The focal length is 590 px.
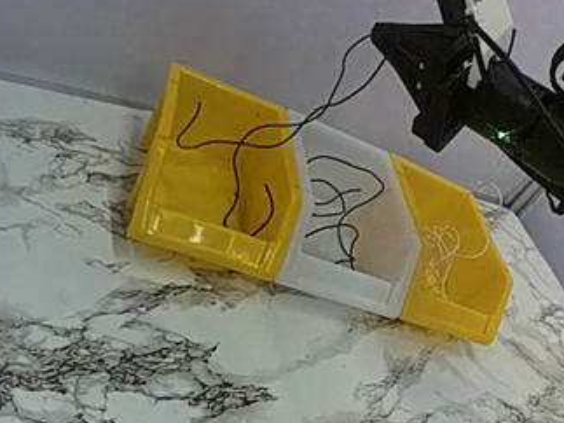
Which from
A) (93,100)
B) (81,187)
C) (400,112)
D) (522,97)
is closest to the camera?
(522,97)

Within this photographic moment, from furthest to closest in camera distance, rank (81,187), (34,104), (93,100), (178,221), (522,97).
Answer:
(93,100) > (34,104) > (81,187) > (178,221) > (522,97)

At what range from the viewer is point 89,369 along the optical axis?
0.348 meters

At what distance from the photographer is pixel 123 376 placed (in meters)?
0.358

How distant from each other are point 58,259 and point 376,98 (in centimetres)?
44.5

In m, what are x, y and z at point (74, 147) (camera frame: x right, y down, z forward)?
(-0.181, -0.056, 0.492)

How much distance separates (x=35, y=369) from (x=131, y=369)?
64 mm

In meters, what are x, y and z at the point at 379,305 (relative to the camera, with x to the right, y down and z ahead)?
(0.083, 0.079, 0.493)

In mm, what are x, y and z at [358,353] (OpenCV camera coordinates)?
(65, 119, 484)

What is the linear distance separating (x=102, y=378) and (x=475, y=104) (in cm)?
31.3

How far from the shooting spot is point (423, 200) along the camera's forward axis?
25.05 inches

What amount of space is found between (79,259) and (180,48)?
0.888 ft

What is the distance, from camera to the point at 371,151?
58.9cm

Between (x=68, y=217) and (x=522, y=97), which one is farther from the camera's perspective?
(x=68, y=217)

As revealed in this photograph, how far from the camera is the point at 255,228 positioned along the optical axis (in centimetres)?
50.2

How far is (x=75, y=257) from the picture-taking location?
407 millimetres

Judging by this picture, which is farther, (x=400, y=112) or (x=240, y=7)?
(x=400, y=112)

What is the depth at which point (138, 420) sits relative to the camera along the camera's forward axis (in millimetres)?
341

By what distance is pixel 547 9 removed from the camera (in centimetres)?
67.5

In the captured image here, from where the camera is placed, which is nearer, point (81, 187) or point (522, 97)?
point (522, 97)

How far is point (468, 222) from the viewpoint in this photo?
24.42 inches

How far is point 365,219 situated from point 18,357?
0.359m

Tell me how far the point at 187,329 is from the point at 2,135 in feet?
0.749
